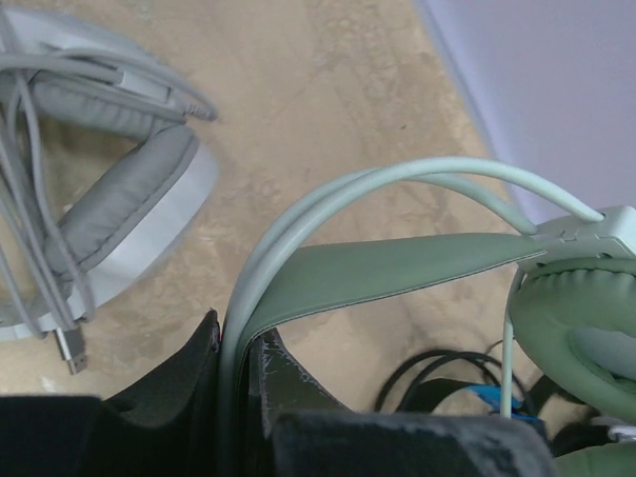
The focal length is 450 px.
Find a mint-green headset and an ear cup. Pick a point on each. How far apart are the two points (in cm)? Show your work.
Mint-green headset: pixel (607, 303), depth: about 16.4 cm
Ear cup: pixel (132, 185), depth: about 22.3 cm
Offset across the image: about 19.8 cm
Depth offset = 22.3 - 16.4 = 5.9 cm
Straight-line distance = sqrt(offset across the image^2 + depth offset^2) = sqrt(19.8^2 + 5.9^2) = 20.7 cm
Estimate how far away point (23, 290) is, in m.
0.293
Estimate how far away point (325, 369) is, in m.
0.401
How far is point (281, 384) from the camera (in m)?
0.086
